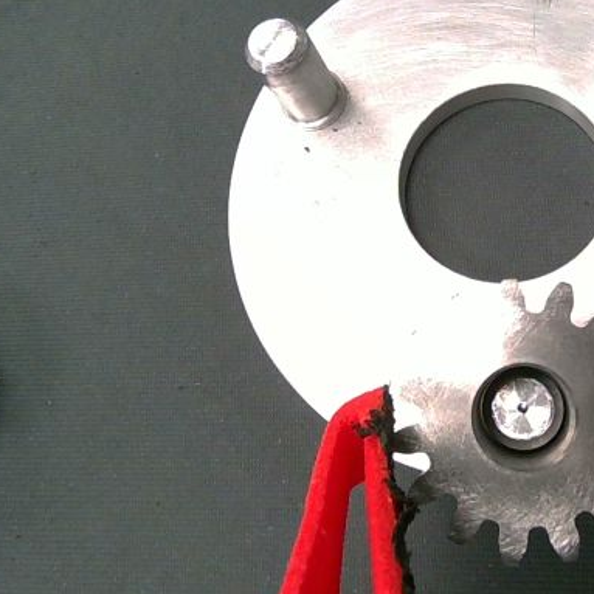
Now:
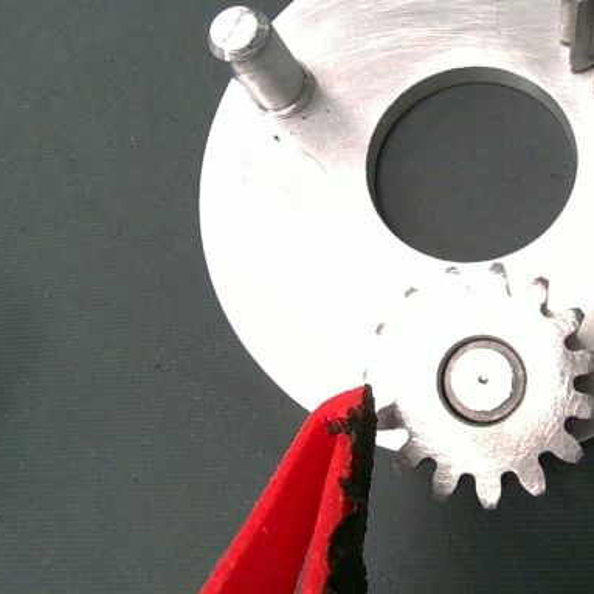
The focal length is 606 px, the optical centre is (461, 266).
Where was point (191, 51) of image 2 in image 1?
[218, 65]
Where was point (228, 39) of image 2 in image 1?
[266, 52]
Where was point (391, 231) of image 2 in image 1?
[422, 248]
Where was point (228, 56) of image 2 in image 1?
[265, 69]
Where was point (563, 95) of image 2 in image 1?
out of view
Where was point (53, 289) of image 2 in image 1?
[75, 305]
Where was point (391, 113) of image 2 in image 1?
[424, 128]
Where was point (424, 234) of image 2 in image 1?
[454, 253]
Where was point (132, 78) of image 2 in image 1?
[157, 90]
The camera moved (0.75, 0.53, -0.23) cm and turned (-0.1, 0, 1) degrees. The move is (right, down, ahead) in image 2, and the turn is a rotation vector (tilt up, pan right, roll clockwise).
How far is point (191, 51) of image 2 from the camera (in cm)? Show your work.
Match in image 1: (218, 65)
Lens distortion: small
Without the rotation = (218, 65) rotated by (0.1, 0, -1) degrees = (214, 68)
Parallax in x = 214 − 191 = 23 px
Pixels from centre = 214 − 461 = -247 px
Depth = (focal length × move right − pixels from centre × move ahead) ÷ parallax = (606 × 0.75 − (-247) × (-0.23)) ÷ 23 = (454.5 − 56.81) ÷ 23 = 397.69 ÷ 23 = 17.3 cm
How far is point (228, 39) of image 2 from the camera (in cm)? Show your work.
Match in image 1: (266, 52)
Lens distortion: small
Without the rotation = (266, 52) rotated by (0.1, 0, -1) degrees = (262, 54)
Parallax in x = 262 − 228 = 34 px
Pixels from centre = 262 − 461 = -199 px
Depth = (focal length × move right − pixels from centre × move ahead) ÷ parallax = (606 × 0.75 − (-199) × (-0.23)) ÷ 34 = (454.5 − 45.77) ÷ 34 = 408.73 ÷ 34 = 12.0 cm
